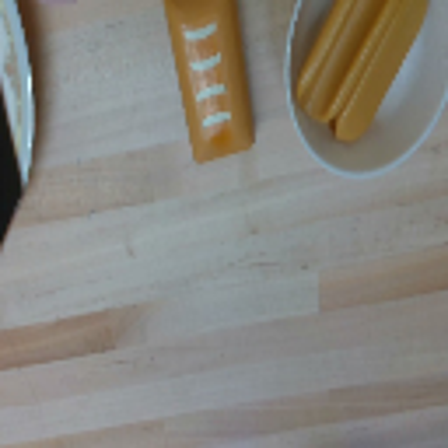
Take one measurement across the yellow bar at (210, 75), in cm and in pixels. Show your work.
Actual size ≈ 4.6 cm
Edges: (180, 81), (246, 70)
Apparent size = √((246 − 180)² + (81 − 70)²) = 67 px
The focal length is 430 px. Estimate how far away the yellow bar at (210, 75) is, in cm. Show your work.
Distance from the camera = focal length × actual size / apparent size = 430 × 4.6 / 67 = 29.5 cm
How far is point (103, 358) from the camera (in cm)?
39.0
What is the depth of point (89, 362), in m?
0.391
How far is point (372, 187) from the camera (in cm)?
34.1
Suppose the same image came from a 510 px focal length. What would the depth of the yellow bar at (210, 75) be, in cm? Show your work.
Distance from the camera = focal length × actual size / apparent size = 510 × 4.6 / 67 = 35.0 cm
